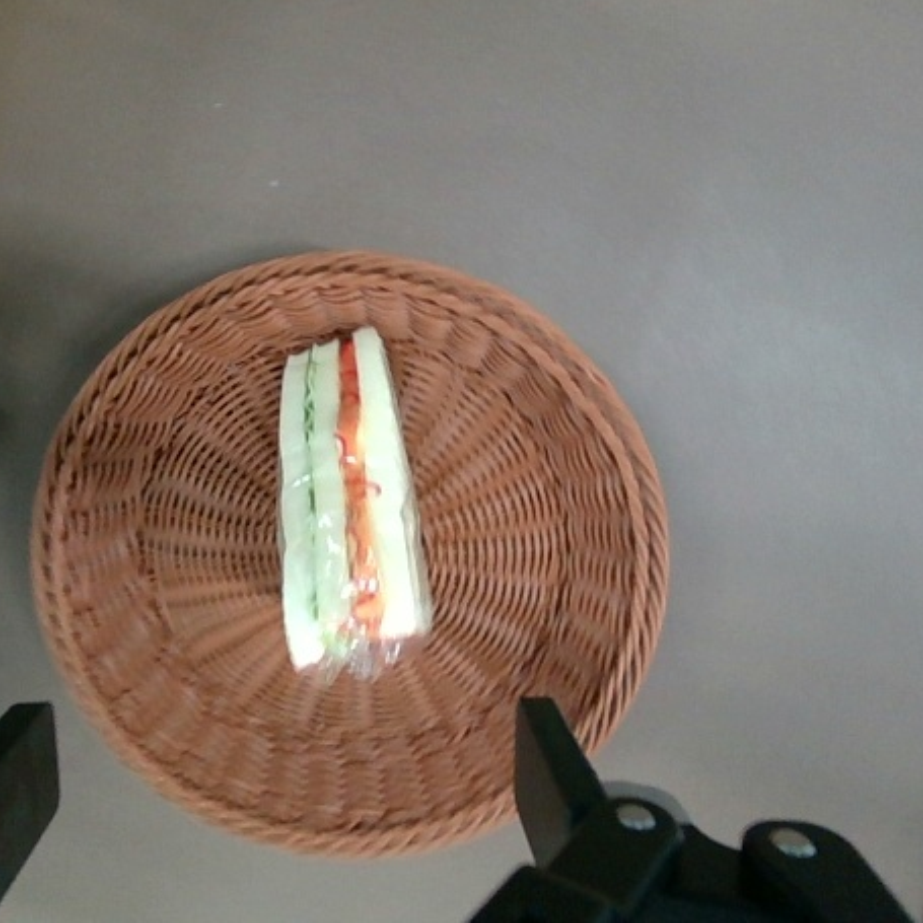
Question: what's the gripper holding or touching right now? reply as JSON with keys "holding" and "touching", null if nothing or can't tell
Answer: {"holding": null, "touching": null}

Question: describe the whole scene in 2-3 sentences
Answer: A round, brown woven basket sits on a plain grey surface, with a sandwich in clear plastic wrap lying inside it. The sandwich shows white bread with green and orange-red fillings. Black gripper parts are visible at the bottom left and bottom right of the view.

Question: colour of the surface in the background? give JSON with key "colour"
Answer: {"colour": "grey"}

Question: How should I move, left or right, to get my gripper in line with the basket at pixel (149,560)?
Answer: left

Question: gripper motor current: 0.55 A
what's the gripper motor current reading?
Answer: The gripper motor current is 0.55 A.

